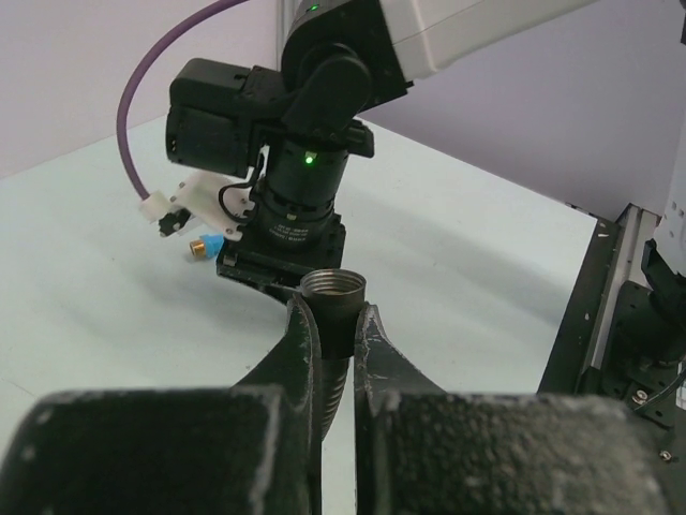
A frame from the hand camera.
How far from the camera would you say the spot at (80, 136) is?
a. 16 centimeters b. 62 centimeters c. 39 centimeters d. 25 centimeters
b.
How far from the camera would you say the spot at (230, 44) is?
a. 36 centimeters b. 350 centimeters c. 77 centimeters d. 165 centimeters
c.
How far from the camera would you say the spot at (497, 35) is?
a. 23 centimeters b. 12 centimeters c. 43 centimeters d. 81 centimeters
a.
